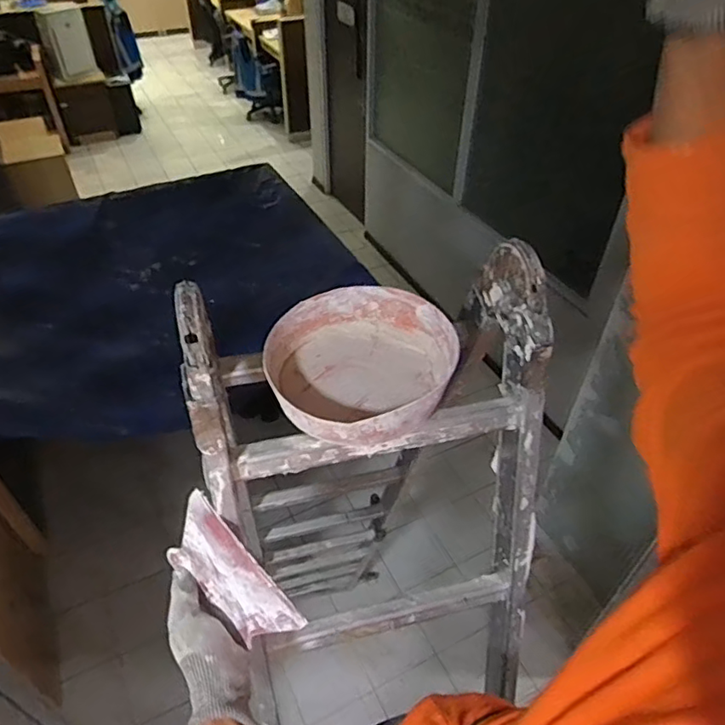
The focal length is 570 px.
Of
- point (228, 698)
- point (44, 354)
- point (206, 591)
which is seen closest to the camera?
point (228, 698)

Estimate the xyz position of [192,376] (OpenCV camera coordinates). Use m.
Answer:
(-0.155, 0.013, 0.520)

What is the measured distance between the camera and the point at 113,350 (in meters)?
2.573

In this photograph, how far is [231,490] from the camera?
0.577 metres

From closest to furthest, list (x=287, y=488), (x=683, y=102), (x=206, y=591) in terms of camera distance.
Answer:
(x=683, y=102)
(x=206, y=591)
(x=287, y=488)

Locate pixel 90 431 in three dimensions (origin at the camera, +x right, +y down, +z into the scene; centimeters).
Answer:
(-118.7, 29.9, 248.0)

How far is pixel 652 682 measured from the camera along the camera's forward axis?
0.271 metres

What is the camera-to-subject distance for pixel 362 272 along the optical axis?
7.720ft

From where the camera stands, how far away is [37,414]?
2.321 metres

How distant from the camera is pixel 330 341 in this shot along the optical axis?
0.702 meters

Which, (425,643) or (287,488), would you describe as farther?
(425,643)

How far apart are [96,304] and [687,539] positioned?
2658mm

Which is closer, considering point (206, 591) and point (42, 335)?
point (206, 591)

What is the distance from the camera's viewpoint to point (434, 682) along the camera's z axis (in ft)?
7.611

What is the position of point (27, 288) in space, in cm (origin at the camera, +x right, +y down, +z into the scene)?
(-144.5, -32.1, 245.1)

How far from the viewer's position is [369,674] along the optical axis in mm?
2270

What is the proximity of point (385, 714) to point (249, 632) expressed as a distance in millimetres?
1879

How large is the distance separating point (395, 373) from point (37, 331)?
222.3 centimetres

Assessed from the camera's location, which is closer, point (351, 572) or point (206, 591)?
point (206, 591)

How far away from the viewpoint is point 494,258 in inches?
24.95

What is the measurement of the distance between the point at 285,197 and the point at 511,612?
243.6 cm

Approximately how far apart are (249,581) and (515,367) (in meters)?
0.362

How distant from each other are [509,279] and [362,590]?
227.4 cm
